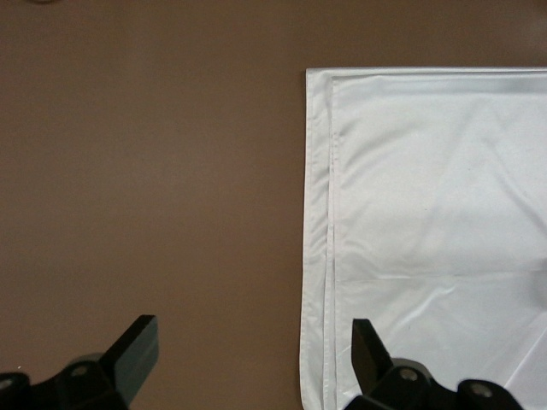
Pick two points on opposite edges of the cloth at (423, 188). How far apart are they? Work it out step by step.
Physical span ≈ 52.2 cm
Edge pixels: (423, 68), (423, 363)
Span in pixels = 363 - 68 = 295 px
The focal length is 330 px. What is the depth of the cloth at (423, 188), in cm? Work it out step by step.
Distance = focal length · physical span / span in pixels = 330 · 52.2 / 295 = 58.4 cm
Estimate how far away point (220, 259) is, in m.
0.591
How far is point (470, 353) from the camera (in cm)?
59.2
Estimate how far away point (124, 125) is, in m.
0.581
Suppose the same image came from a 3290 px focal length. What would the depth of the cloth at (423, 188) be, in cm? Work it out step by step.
Distance = focal length · physical span / span in pixels = 3290 · 52.2 / 295 = 582.2 cm
